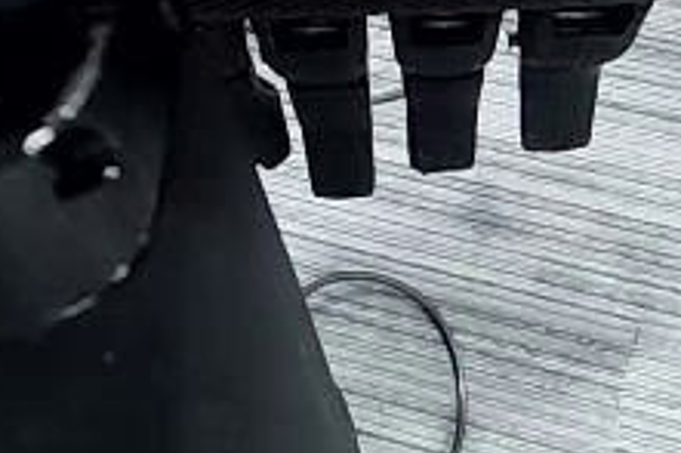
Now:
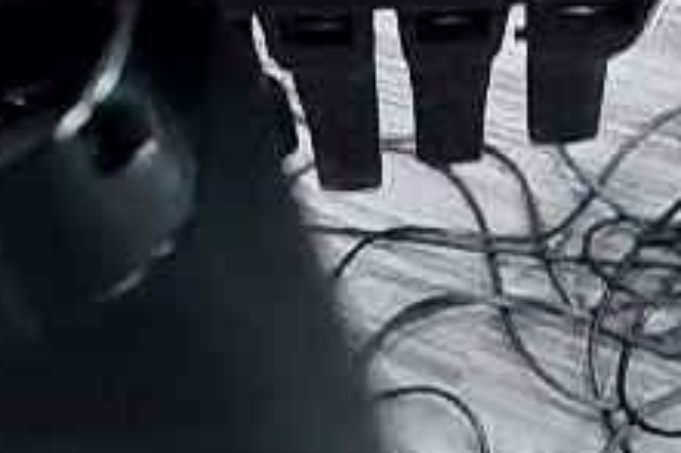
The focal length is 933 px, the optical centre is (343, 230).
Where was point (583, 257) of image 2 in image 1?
out of view
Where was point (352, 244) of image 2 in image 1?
out of view
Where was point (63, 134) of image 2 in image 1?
moved
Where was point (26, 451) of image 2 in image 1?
on the gripper
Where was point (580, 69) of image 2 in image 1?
on the gripper
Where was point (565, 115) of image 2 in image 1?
on the gripper
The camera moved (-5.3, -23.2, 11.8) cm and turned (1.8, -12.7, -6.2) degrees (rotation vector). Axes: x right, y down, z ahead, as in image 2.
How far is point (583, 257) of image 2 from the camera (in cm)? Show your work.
In image 1: out of view, so can't triangulate
Depth by eye ≈ 62.3 cm
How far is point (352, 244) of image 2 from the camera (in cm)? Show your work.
In image 1: out of view, so can't triangulate
Depth by eye ≈ 67.3 cm
